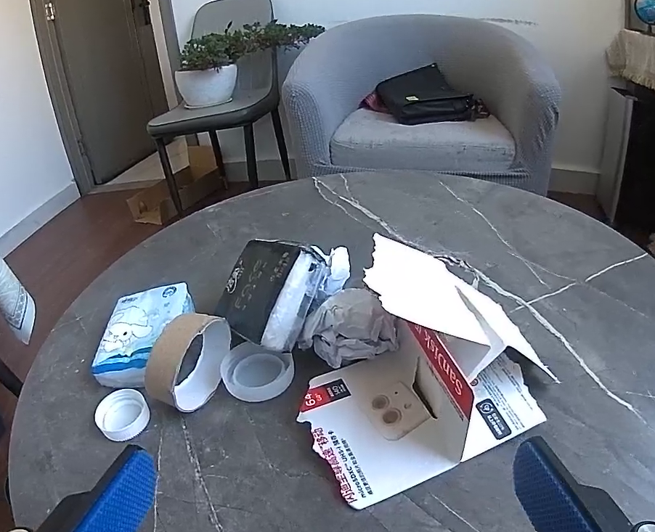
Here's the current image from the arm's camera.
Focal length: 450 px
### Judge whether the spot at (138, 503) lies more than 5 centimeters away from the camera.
yes

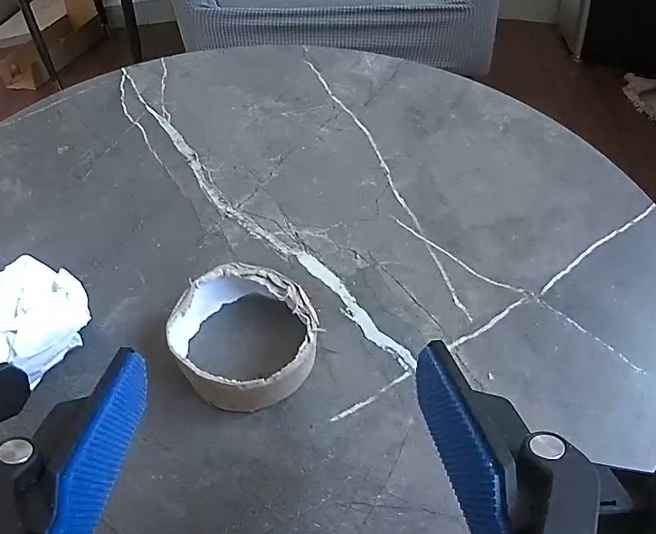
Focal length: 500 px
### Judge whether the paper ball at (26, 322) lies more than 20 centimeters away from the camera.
no

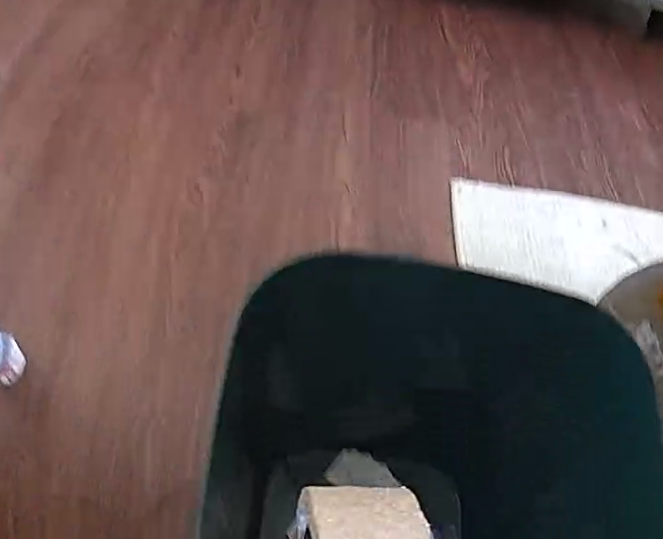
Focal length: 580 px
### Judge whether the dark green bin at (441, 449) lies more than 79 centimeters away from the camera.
no

